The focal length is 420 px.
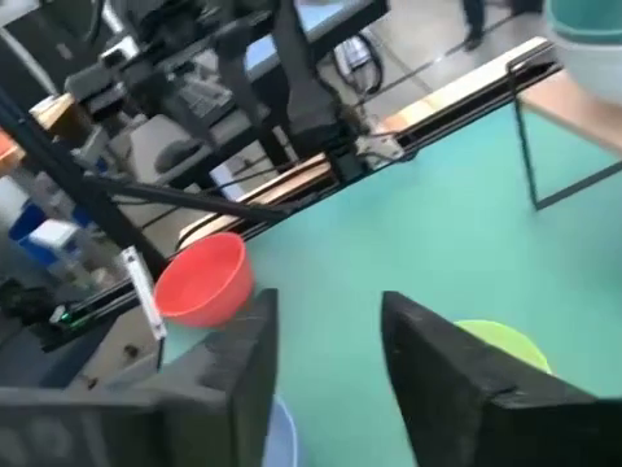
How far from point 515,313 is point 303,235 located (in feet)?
1.12

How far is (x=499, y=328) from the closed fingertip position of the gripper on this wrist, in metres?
0.32

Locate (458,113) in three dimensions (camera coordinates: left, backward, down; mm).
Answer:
(-254, -740, -208)

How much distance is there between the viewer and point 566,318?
15.78 inches

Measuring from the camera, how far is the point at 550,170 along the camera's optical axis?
551mm

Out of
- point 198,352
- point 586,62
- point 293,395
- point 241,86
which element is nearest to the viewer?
point 198,352

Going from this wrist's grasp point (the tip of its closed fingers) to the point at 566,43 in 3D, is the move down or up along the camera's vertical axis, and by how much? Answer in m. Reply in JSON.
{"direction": "up", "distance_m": 0.155}

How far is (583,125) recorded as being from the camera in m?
0.35

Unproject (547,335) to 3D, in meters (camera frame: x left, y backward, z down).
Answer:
(-0.219, -0.398, 0.095)

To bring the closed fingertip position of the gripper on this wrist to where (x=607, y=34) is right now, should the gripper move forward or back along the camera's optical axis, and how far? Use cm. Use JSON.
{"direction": "forward", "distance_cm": 17.0}

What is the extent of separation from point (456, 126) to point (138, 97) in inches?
21.16

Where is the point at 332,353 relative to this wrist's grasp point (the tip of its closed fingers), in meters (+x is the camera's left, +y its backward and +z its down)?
(-0.018, -0.376, 0.119)

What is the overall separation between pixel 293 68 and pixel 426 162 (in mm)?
257

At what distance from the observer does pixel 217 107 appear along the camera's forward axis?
110.4cm

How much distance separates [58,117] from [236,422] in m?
3.19

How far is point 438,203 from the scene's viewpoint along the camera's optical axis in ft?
1.96

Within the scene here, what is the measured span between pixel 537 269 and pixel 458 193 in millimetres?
171

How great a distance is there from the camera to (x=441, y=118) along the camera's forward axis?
2.443 ft

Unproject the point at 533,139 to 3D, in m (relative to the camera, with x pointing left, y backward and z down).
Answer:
(-0.316, -0.610, -0.134)

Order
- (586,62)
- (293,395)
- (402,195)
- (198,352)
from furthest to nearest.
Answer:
(402,195), (293,395), (586,62), (198,352)

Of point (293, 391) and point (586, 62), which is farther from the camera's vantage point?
point (293, 391)

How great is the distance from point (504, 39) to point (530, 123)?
2.46m

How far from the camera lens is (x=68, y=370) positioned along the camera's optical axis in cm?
141.3

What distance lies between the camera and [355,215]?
0.66 meters

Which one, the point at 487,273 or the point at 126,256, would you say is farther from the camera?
the point at 126,256

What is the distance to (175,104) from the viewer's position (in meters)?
0.36

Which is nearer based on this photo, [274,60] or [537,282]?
[537,282]
